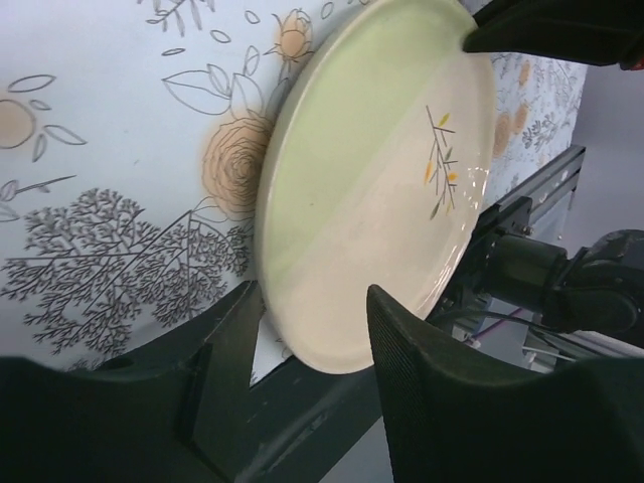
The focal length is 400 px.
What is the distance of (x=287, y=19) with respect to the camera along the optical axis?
5.99 inches

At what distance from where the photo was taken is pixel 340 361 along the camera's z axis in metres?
0.230

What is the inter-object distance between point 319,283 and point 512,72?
246mm

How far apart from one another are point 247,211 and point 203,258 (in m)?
0.026

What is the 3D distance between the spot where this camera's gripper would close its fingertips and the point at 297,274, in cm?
4.4

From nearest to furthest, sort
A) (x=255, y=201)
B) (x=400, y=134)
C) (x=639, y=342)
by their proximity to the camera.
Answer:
(x=255, y=201) < (x=400, y=134) < (x=639, y=342)

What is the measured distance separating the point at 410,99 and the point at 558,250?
214mm

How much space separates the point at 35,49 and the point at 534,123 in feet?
1.341

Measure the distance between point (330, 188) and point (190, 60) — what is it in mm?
86

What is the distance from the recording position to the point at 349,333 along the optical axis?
238mm

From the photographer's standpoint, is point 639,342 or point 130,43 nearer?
point 130,43

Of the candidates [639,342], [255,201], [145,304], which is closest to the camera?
[145,304]

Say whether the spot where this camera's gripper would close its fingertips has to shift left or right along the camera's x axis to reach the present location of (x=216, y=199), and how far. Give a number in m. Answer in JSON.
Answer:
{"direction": "left", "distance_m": 0.036}

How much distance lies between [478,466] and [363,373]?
0.232 metres

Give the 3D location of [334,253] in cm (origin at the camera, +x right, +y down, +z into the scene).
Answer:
(1.1, 0.4, 21.0)

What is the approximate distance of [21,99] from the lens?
10.2 centimetres

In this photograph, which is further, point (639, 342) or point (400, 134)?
point (639, 342)

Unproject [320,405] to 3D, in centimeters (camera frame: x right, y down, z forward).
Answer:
(0.4, 10.1, 25.0)

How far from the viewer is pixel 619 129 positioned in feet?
1.629

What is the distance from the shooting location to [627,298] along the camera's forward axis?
27.1cm

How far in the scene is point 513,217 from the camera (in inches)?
15.62

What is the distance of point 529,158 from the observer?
40.1 centimetres

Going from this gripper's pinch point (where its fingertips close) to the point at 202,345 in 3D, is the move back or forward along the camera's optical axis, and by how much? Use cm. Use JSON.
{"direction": "back", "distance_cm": 6.2}

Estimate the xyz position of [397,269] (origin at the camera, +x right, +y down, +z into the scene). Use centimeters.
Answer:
(5.6, 1.6, 26.2)

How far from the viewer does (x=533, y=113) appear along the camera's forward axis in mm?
373

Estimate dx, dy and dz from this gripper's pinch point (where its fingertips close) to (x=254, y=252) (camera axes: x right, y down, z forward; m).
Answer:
(-0.024, -0.015, 0.021)
